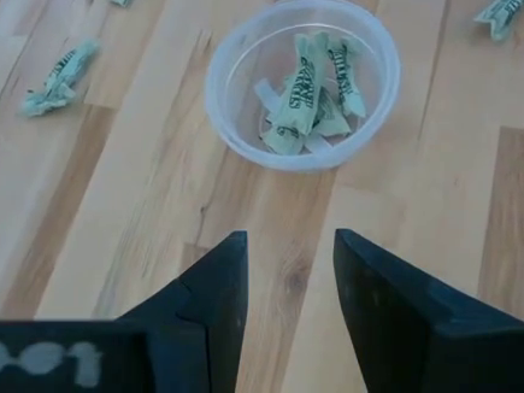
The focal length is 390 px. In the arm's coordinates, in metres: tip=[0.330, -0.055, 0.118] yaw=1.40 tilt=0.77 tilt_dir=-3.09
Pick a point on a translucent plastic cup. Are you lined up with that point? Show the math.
Translucent plastic cup: at (254, 57)
Where the gripper would land, going straight down: (322, 296)
Offset right in the image: about -0.032 m
Offset up in the image: about 0.144 m
Image right, in the arm's axes = (cos(yaw), sin(yaw)) = (cos(1.40), sin(1.40)) = (0.170, 0.985)
Image up, in the arm's axes = (-sin(yaw), cos(yaw)) = (-0.985, 0.170)
Move = offset right * image right + offset up * image up = -0.032 * (0.170, 0.985) + 0.144 * (-0.985, 0.170) = (-0.147, -0.007) m
Target = tip + move = (0.330, -0.055) + (-0.147, -0.007) = (0.183, -0.062) m
Length of the move = sqrt((-0.147)^2 + (-0.007)^2) = 0.147 m
Lined up (within 0.02 m)? 0.147 >= 0.02, so no
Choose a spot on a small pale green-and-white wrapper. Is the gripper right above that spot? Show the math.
Small pale green-and-white wrapper: at (499, 15)
Where the gripper would land, going straight down: (322, 296)
Offset right in the image: about 0.119 m
Offset up in the image: about 0.162 m
Image right, in the arm's axes = (cos(yaw), sin(yaw)) = (cos(1.40), sin(1.40)) = (0.170, 0.985)
Image up, in the arm's axes = (-sin(yaw), cos(yaw)) = (-0.985, 0.170)
Move = offset right * image right + offset up * image up = 0.119 * (0.170, 0.985) + 0.162 * (-0.985, 0.170) = (-0.139, 0.145) m
Target = tip + move = (0.330, -0.055) + (-0.139, 0.145) = (0.191, 0.090) m
Length of the move = sqrt((-0.139)^2 + 0.145^2) = 0.201 m
Lined up (within 0.02 m)? 0.201 >= 0.02, so no
